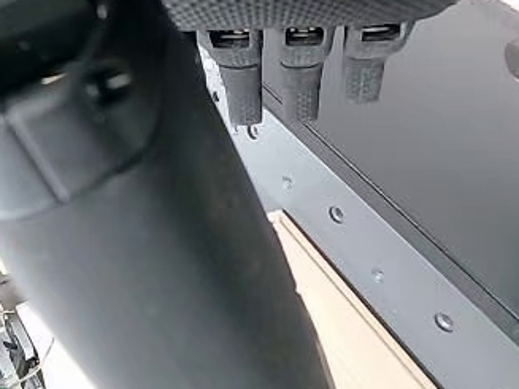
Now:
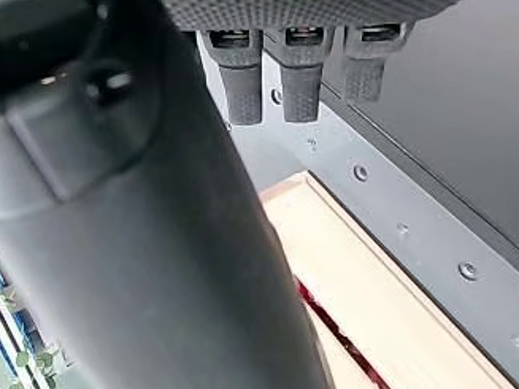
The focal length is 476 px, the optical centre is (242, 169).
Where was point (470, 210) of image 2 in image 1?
[446, 257]
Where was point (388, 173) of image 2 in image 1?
[363, 216]
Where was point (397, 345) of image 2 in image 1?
out of view
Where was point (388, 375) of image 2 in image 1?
out of view
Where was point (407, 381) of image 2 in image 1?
out of view
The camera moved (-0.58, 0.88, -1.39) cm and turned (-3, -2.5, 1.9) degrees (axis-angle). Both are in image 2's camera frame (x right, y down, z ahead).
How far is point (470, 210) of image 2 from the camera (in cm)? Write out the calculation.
In image 1: (446, 257)
Lens distortion: small
Without the rotation = (446, 257) rotated by (3, 2.5, -1.9) degrees = (472, 226)
Shift in y = 226 - 210 = 16 px
Pixels from centre = 226 - 169 = 57 px
Depth = (focal length × move down - pixels from centre × move ahead) / shift = (476 × 0.88 - 57 × (-1.39)) / 16 = (418.88 - (-79.23)) / 16 = 498.11 / 16 = 31.1 cm
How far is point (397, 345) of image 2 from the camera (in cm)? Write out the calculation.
In image 1: out of view, so can't triangulate
Estimated depth ≈ 31.8 cm
